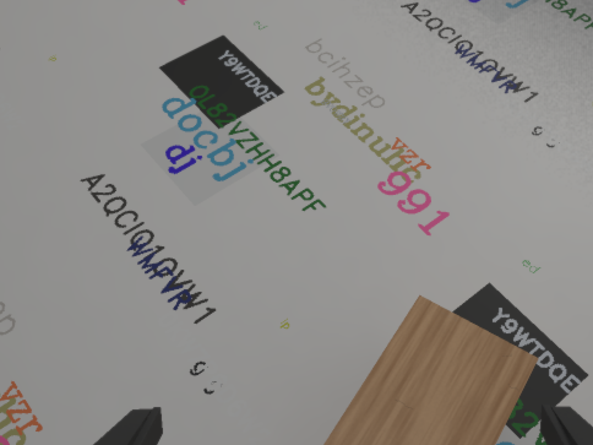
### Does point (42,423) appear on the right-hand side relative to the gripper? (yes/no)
no

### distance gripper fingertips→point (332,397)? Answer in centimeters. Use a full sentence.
From the fingertips, the distance to point (332,397) comes to 10.8 cm.

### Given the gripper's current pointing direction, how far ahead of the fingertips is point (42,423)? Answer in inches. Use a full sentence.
Along the tool axis, point (42,423) sits beyond the tool tip by 3.5 in.

